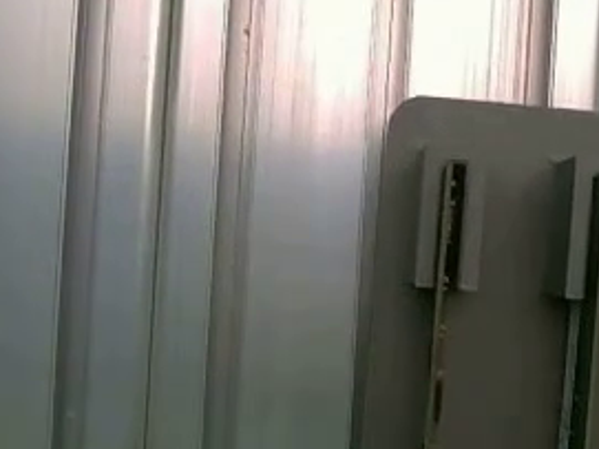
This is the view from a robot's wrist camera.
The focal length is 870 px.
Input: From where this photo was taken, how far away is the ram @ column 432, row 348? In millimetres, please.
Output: 213 millimetres
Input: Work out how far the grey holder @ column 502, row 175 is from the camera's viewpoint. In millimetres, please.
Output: 226 millimetres
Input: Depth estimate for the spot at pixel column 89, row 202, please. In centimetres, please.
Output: 24.0 centimetres
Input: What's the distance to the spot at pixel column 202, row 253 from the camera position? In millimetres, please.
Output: 236 millimetres
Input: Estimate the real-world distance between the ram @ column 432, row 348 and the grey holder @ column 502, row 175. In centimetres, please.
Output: 5.0 centimetres
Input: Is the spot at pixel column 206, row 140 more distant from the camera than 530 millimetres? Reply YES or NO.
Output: NO
